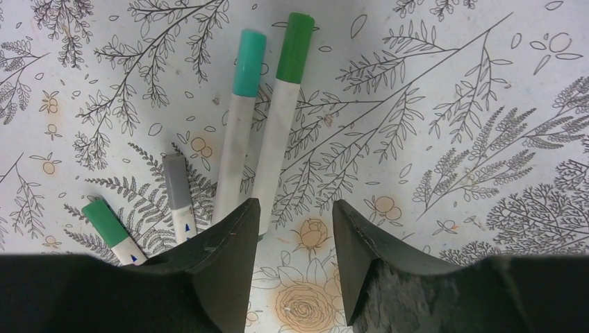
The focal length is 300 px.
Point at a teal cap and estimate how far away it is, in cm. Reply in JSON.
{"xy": [252, 44], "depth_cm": 14.2}
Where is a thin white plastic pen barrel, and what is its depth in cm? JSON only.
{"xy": [301, 22], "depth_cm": 13.8}
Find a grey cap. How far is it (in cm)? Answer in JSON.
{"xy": [172, 161], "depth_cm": 16.8}
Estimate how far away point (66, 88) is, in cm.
17.3
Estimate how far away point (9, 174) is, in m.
0.20
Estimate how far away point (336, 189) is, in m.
0.17
